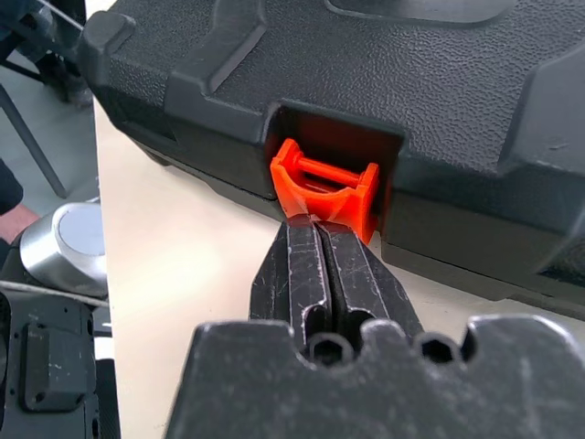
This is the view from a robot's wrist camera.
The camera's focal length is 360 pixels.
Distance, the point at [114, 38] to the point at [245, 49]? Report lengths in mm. roughly 55 mm
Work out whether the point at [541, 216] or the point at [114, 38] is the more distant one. The point at [114, 38] is deeper.
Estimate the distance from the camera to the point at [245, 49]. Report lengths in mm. Approximately 112 mm.
